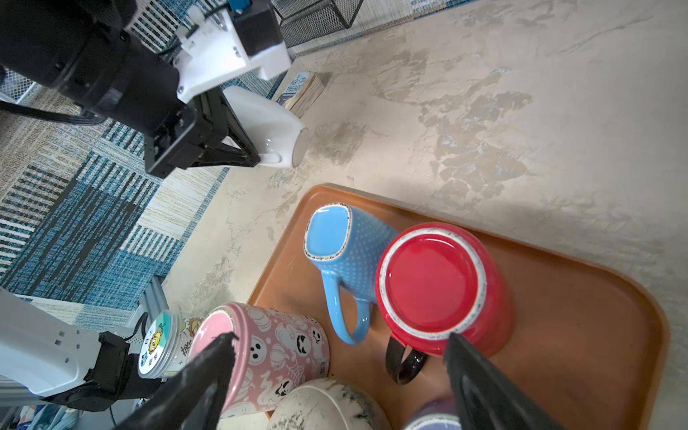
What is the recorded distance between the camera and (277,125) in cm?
29.0

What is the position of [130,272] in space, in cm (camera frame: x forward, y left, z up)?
(63.5, 55.2, -14.9)

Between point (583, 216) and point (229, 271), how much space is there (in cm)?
50.3

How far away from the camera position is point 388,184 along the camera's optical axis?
1.078ft

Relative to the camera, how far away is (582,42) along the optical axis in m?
0.255

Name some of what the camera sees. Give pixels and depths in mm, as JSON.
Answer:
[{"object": "white mug", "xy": [268, 126], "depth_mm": 287}]

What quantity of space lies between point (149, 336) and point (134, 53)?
0.369 meters

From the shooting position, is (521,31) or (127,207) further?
(127,207)

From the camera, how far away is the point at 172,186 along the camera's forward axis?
2.152 ft

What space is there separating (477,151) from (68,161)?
30.68 inches

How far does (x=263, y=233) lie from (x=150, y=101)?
299 mm

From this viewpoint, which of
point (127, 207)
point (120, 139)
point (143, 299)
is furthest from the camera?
point (143, 299)

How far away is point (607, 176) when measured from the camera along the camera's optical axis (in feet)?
0.651

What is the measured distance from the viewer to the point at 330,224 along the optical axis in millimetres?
209

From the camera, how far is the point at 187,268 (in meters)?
0.573

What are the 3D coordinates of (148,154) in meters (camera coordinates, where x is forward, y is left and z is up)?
(0.195, 0.154, 0.043)

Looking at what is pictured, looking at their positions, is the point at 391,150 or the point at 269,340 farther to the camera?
the point at 391,150

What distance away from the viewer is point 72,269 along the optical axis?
560 millimetres
